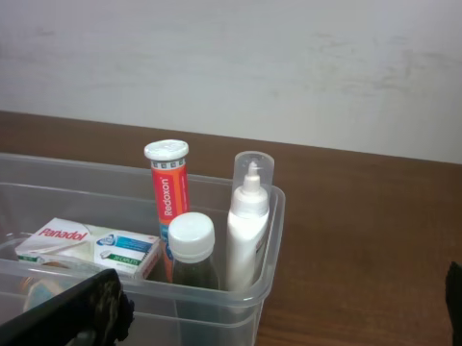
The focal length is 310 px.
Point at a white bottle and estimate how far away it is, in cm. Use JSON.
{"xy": [249, 210], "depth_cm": 23.9}
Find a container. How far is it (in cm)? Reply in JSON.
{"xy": [27, 190], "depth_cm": 32.5}
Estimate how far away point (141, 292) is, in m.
0.183
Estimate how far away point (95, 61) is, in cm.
61.6
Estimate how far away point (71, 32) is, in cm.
59.6
